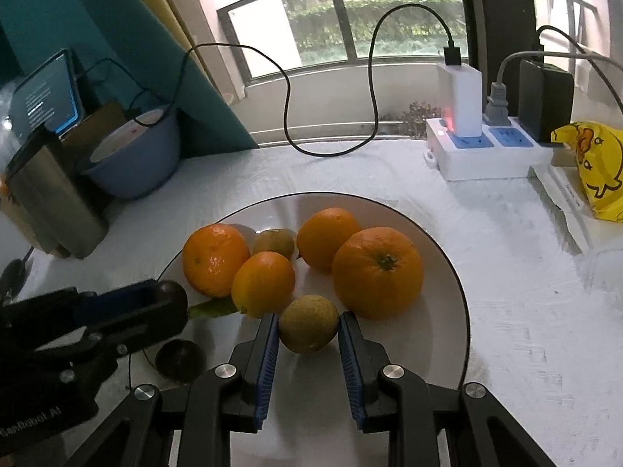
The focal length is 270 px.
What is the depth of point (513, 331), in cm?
10.7
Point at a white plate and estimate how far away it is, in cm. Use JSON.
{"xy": [445, 277], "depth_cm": 11.2}
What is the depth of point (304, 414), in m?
0.109
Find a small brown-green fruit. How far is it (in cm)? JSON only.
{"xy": [308, 329], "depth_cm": 11.0}
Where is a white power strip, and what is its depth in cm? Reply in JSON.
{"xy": [481, 153], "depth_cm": 17.0}
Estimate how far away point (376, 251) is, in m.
0.112
